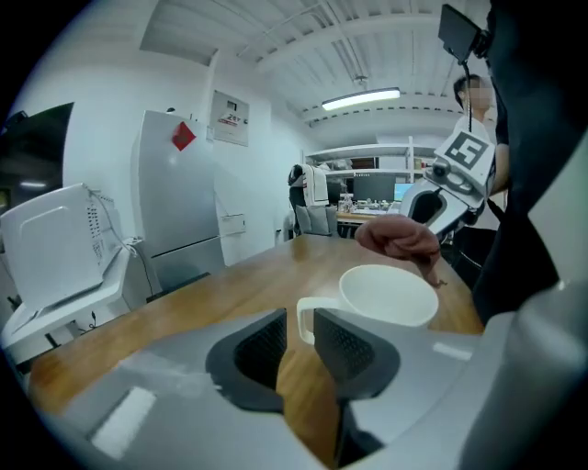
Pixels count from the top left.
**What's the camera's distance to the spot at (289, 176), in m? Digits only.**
1.347

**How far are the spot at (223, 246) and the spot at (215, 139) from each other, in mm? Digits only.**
1083

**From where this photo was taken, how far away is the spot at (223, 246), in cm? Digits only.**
135.6

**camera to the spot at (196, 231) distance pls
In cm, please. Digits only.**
80.8

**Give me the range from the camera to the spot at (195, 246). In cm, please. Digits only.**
81.2

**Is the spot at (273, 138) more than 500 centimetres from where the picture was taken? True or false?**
false

